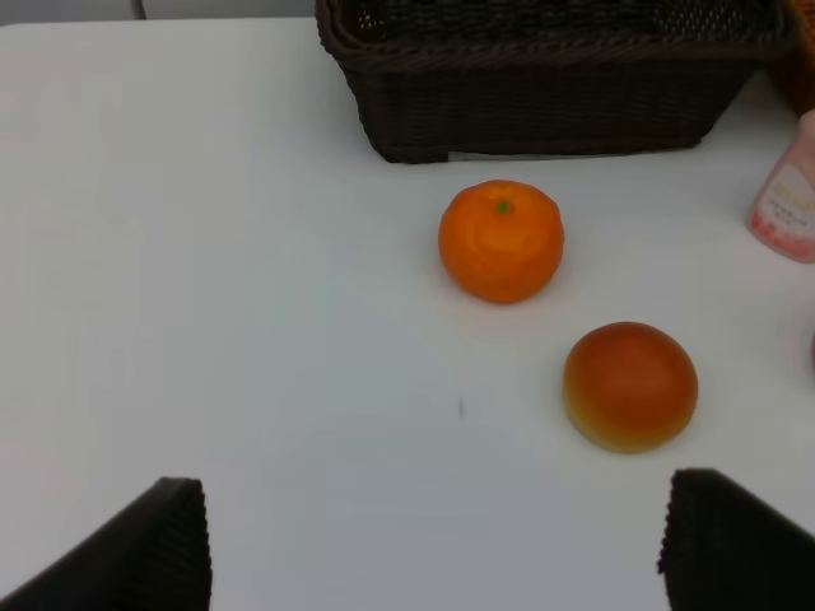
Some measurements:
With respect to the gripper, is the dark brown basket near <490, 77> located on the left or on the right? right
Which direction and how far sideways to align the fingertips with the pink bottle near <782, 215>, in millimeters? right: 206 millimeters
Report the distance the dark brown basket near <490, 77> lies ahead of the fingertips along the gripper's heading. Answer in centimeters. 35.5 centimeters
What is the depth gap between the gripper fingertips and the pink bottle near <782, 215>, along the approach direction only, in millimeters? 323 millimeters
